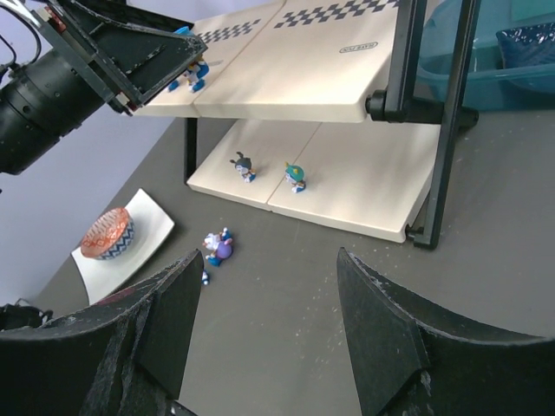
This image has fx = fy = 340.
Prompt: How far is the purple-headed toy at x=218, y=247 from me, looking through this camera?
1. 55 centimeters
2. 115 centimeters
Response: 1

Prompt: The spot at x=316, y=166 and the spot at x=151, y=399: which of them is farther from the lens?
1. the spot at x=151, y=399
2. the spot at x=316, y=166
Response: 2

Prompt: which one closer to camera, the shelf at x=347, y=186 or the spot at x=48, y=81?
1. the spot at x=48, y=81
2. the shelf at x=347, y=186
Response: 1

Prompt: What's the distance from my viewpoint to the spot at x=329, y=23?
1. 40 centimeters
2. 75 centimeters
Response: 1

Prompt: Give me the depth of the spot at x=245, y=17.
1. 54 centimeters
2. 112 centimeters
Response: 1

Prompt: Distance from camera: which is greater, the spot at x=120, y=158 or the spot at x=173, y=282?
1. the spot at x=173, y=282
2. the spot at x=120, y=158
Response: 2

